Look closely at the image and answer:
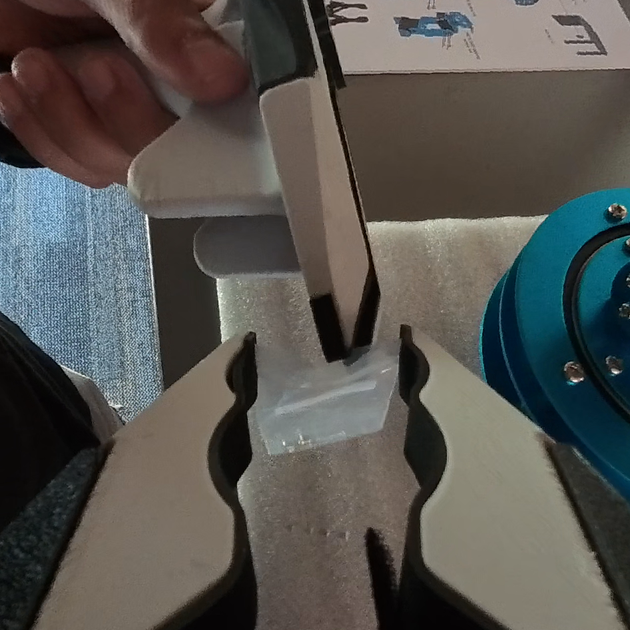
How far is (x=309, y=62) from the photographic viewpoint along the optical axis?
0.440 feet

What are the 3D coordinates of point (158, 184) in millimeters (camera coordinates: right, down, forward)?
(-41, -33, 151)

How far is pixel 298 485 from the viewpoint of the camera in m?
0.198

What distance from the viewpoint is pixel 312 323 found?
0.779ft

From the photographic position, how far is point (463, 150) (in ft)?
1.024

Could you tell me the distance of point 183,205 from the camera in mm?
149

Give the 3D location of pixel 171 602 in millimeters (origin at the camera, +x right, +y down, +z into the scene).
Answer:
(-18, 37, 64)

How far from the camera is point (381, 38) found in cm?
35.4

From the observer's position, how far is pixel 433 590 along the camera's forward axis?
64mm

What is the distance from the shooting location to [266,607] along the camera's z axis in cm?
17.4

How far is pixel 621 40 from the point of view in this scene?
15.35 inches
